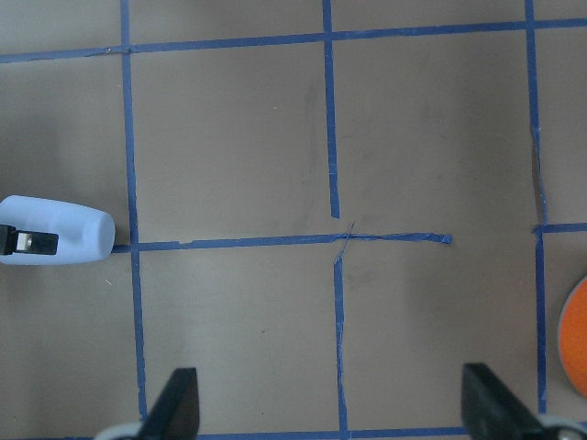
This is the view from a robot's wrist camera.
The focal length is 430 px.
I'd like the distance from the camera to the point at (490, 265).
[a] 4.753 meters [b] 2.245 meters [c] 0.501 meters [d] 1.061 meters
c
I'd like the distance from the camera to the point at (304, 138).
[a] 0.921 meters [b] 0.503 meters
b
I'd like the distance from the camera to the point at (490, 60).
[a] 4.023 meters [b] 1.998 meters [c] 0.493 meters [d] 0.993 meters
c
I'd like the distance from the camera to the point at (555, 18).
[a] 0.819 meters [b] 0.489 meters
b
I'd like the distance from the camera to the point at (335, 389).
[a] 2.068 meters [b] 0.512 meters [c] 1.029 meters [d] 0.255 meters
b
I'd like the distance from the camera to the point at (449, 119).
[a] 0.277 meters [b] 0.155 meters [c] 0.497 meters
c
